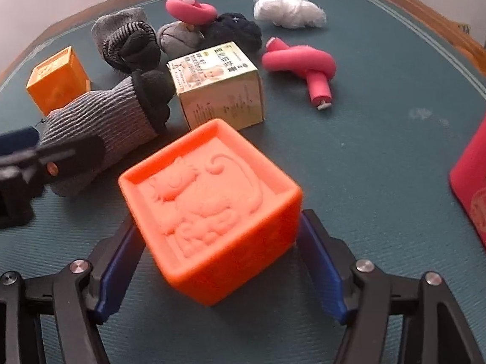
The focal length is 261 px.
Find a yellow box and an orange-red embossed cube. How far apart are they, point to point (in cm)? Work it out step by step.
Yellow box: pixel (222, 88), depth ≈ 15.1 cm
Orange-red embossed cube: pixel (210, 217), depth ≈ 8.6 cm
Offset across the image ≈ 5.8 cm
Depth offset = 15.1 − 8.6 = 6.5 cm
Total distance = √(offset across the image² + depth offset²) = √(5.8² + 6.5²) = 8.7 cm
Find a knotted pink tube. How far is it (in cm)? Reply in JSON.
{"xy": [300, 65], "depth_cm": 17.6}
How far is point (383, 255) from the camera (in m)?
0.103
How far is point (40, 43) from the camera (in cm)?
53.0
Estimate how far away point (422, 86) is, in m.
0.176
